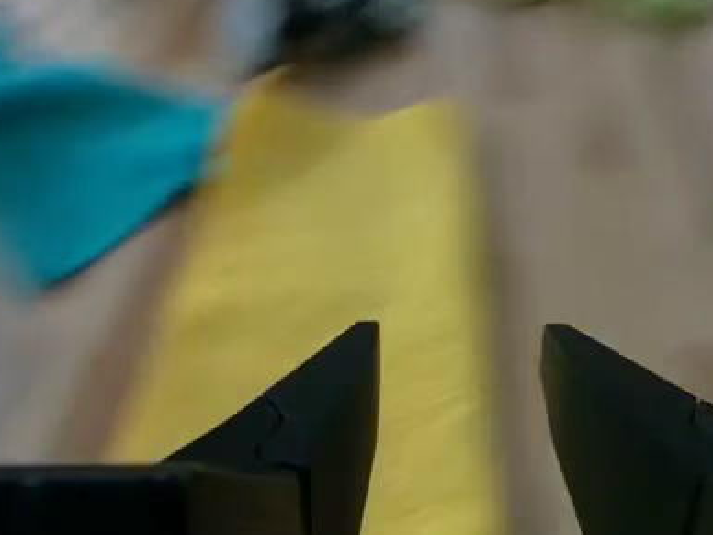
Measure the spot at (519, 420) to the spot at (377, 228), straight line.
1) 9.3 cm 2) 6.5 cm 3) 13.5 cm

3)

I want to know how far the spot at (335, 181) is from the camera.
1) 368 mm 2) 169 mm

1)

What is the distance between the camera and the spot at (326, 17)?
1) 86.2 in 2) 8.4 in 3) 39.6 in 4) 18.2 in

4)

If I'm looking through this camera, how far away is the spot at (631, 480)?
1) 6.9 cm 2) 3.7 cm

1)

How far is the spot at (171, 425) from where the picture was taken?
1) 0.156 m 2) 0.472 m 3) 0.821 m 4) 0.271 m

4)

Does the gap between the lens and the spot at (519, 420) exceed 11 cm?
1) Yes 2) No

1)

